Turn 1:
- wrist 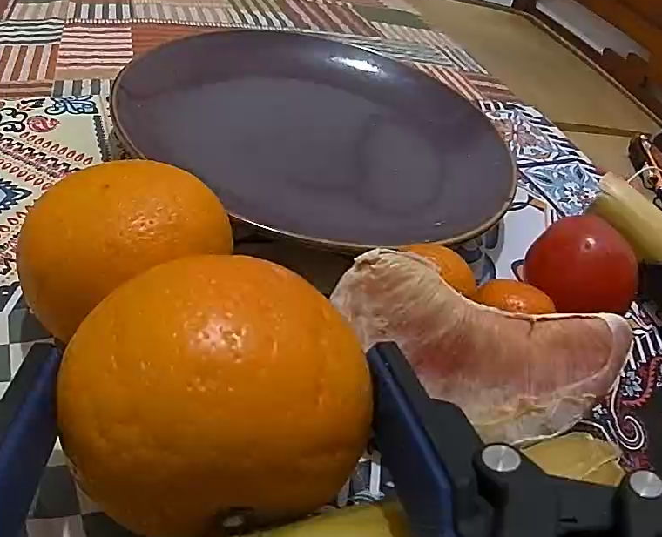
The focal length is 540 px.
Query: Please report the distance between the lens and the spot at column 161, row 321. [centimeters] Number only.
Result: 8.9
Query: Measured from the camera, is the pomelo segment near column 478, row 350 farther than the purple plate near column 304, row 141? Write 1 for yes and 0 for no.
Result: 0
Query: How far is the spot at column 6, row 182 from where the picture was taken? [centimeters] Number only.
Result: 19.3
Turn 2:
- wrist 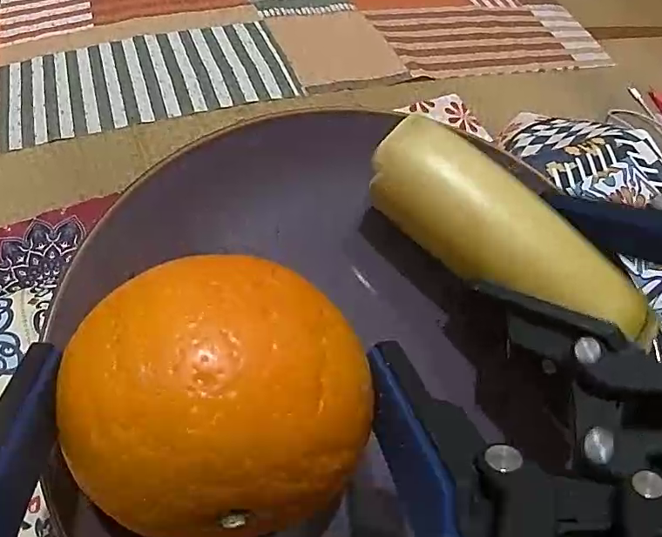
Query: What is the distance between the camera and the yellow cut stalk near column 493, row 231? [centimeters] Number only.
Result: 15.3
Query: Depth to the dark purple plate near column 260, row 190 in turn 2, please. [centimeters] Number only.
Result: 17.5
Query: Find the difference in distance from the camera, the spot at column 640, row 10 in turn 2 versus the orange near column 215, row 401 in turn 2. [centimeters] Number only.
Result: 73.4
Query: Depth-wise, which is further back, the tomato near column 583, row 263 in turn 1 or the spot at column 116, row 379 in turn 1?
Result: tomato near column 583, row 263 in turn 1
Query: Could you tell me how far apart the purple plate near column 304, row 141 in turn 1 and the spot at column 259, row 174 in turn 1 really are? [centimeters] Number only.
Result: 4.0
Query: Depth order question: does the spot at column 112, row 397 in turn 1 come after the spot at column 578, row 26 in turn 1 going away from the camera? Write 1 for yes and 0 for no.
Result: 0
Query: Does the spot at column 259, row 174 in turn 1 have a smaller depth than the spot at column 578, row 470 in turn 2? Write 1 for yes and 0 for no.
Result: 0
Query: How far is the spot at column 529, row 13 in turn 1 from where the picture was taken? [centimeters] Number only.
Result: 156.5
